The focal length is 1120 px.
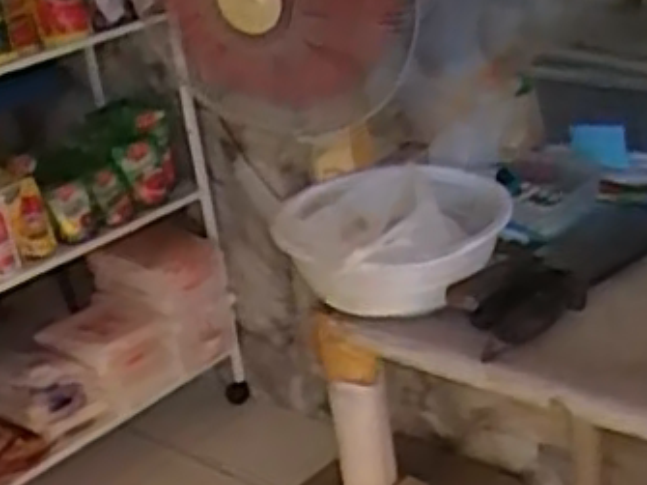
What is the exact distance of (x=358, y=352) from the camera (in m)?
1.238

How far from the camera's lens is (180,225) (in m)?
2.210

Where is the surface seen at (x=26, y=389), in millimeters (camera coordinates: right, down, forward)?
(-532, 263, 2052)

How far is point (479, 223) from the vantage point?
1.209 m

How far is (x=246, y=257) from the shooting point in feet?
6.998

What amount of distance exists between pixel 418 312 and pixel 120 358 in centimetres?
112.9

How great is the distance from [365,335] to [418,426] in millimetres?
901

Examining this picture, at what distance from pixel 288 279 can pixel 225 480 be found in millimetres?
399

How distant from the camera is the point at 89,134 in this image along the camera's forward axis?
2.193 metres

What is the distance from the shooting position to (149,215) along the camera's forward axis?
2208mm

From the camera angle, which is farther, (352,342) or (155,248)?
(155,248)

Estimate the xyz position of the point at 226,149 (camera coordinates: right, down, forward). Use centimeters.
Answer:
(-17.6, -16.9, 206.2)

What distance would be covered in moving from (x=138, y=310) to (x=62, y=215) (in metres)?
0.325

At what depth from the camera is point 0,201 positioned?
1.936 metres

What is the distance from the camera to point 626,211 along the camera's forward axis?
1.418 m

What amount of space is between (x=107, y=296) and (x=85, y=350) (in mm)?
160

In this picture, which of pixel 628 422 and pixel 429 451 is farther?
pixel 429 451

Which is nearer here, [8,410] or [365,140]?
[365,140]

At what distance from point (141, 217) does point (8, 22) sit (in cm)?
51.8

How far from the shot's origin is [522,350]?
114.8cm

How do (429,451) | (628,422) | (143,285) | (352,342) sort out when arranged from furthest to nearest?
(143,285) > (429,451) > (352,342) > (628,422)

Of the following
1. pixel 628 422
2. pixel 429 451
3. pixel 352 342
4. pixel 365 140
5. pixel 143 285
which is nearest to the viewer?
pixel 628 422

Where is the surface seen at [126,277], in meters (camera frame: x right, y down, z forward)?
(-0.386, 0.068, 2.235)
